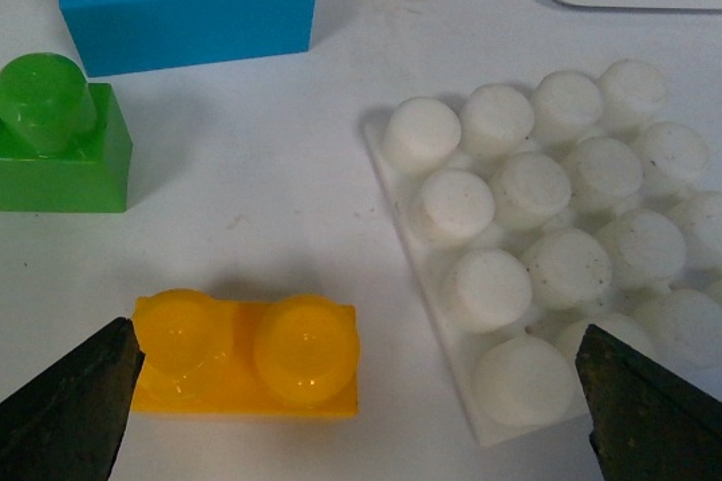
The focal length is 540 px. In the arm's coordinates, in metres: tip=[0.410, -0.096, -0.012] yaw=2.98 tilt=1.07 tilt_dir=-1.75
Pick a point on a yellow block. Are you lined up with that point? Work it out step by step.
Yellow block: at (244, 354)
Where the gripper would land, going straight down: (337, 382)
Offset right in the picture ≈ -0.023 m
Offset up in the picture ≈ 0.009 m
Picture right, in the arm's axes = (cos(yaw), sin(yaw)) = (cos(2.98), sin(2.98)) = (-0.987, 0.161)
Picture up, in the arm's axes = (-sin(yaw), cos(yaw)) = (-0.161, -0.987)
Move = offset right × picture right + offset up × picture up = -0.023 × (-0.987, 0.161) + 0.009 × (-0.161, -0.987) = (0.021, -0.013) m
Goal = tip + move = (0.410, -0.096) + (0.021, -0.013) = (0.431, -0.109) m
Distance to move = √(0.021² + (-0.013)²) = 0.025 m
Lined up (within 0.02 m)? 0.025 ≥ 0.02, so no
